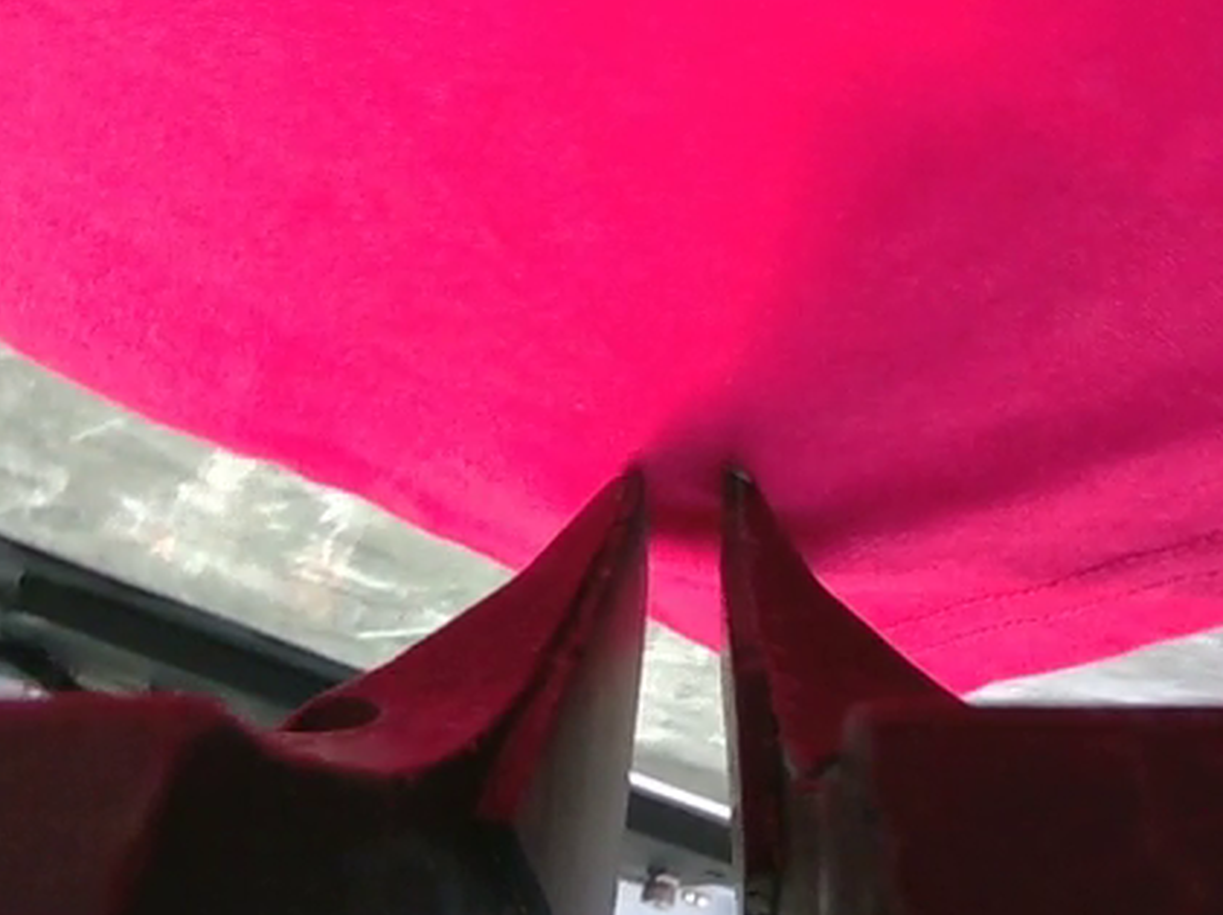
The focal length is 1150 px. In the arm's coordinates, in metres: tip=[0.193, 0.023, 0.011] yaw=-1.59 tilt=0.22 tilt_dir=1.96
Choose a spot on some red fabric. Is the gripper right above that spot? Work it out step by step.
Red fabric: pixel (1024, 111)
Spot straight below the gripper: (685, 480)
Offset right in the picture: about 0.031 m
Offset up in the picture: about 0.068 m
Picture right, in the arm's axes = (cos(yaw), sin(yaw)) = (cos(-1.59), sin(-1.59)) = (-0.019, -1.000)
Picture up, in the arm's axes = (-sin(yaw), cos(yaw)) = (1.000, -0.019)
Move = offset right * picture right + offset up * picture up = 0.031 * (-0.019, -1.000) + 0.068 * (1.000, -0.019) = (0.067, -0.032) m
New position = tip + move = (0.193, 0.023) + (0.067, -0.032) = (0.260, -0.009) m
Length of the move = sqrt(0.067^2 + (-0.032)^2) = 0.074 m
Lined up (within 0.02 m)? 0.074 >= 0.02, so no
